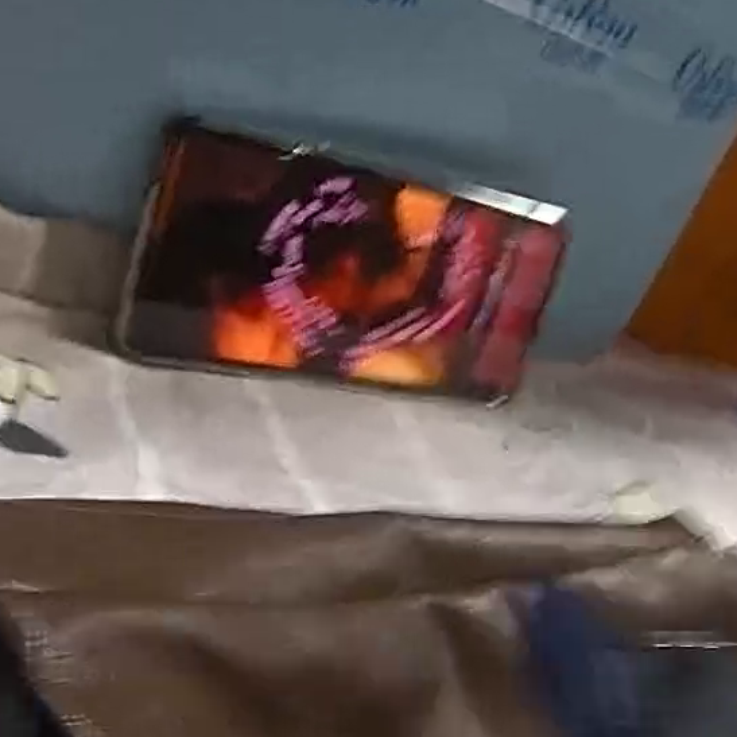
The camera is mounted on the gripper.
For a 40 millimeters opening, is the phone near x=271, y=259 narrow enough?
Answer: nope
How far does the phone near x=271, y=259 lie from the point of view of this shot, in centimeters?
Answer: It's roughly 30.5 centimeters from the lens.
